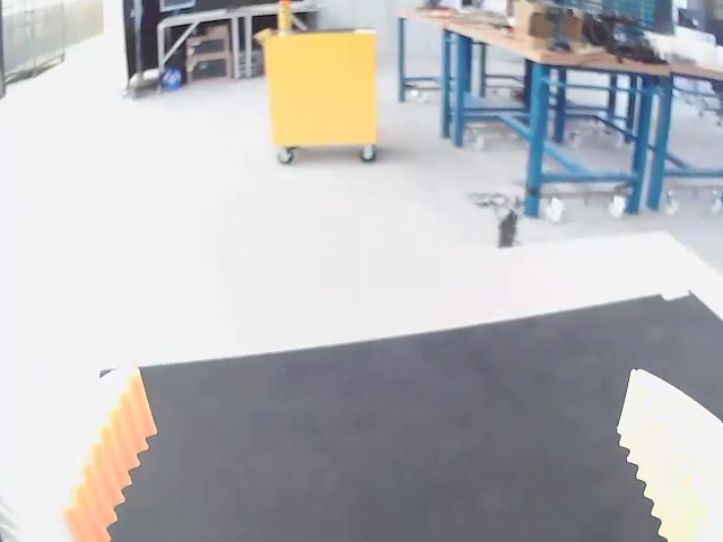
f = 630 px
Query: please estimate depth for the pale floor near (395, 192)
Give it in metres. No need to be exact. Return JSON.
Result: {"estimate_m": 3.65}
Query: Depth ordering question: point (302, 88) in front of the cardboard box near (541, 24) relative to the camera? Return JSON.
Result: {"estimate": false}
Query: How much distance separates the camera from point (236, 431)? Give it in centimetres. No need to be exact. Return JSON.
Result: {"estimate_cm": 72}
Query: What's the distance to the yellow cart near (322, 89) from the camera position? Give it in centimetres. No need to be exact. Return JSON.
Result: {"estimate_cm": 385}
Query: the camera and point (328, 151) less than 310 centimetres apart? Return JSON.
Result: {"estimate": false}
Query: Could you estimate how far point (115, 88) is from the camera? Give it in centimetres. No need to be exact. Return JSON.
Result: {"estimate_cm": 675}
